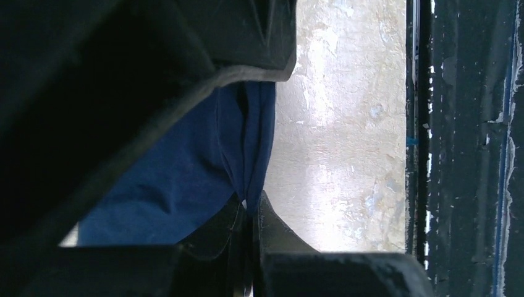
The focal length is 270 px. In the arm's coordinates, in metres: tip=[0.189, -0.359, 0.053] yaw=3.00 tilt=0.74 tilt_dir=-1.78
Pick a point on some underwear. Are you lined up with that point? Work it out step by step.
Underwear: pixel (185, 179)
Spot straight below the gripper: (250, 176)
Error right in the picture ≈ -0.044 m
Error up in the picture ≈ 0.000 m
Picture right, in the arm's axes = (cos(yaw), sin(yaw)) = (cos(3.00), sin(3.00)) = (-0.990, 0.141)
Picture up, in the arm's axes = (-sin(yaw), cos(yaw)) = (-0.141, -0.990)
Move = error right · picture right + error up · picture up = -0.044 · (-0.990, 0.141) + 0.000 · (-0.141, -0.990) = (0.044, -0.006) m
Goal = tip + move = (0.189, -0.359) + (0.044, -0.006) = (0.233, -0.365) m
Length of the move = √(0.044² + (-0.006)²) = 0.044 m
Lined up (within 0.02 m)? 0.044 ≥ 0.02, so no
